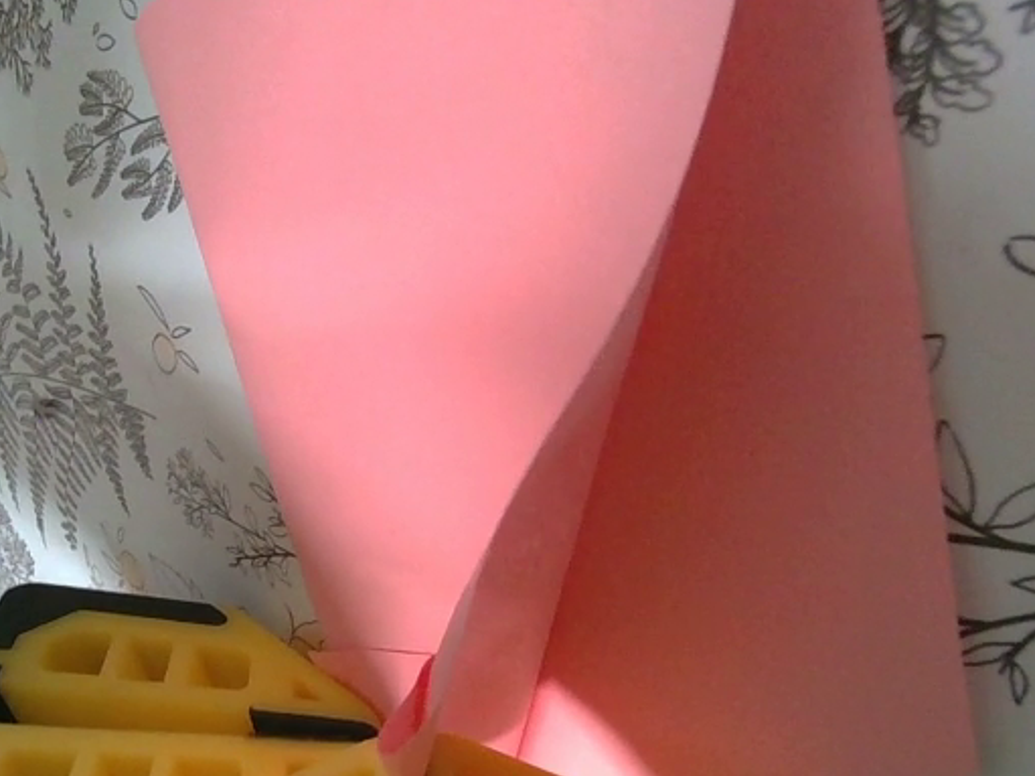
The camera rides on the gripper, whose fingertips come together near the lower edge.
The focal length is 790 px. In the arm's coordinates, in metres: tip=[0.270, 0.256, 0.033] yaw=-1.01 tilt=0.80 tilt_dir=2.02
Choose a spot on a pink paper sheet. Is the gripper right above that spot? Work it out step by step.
Pink paper sheet: pixel (432, 177)
Going straight down, the gripper lands at: (490, 719)
Offset right in the image ≈ -0.015 m
Offset up in the image ≈ 0.066 m
Image right, in the arm's axes = (cos(yaw), sin(yaw)) = (cos(-1.01), sin(-1.01)) = (0.532, -0.847)
Image up, in the arm's axes = (-sin(yaw), cos(yaw)) = (0.847, 0.532)
Move = offset right · image right + offset up · image up = -0.015 · (0.532, -0.847) + 0.066 · (0.847, 0.532) = (0.048, 0.048) m
New position = tip + move = (0.270, 0.256) + (0.048, 0.048) = (0.318, 0.304) m
Distance to move = √(0.048² + 0.048²) = 0.068 m
Lined up (within 0.02 m)? 0.068 ≥ 0.02, so no
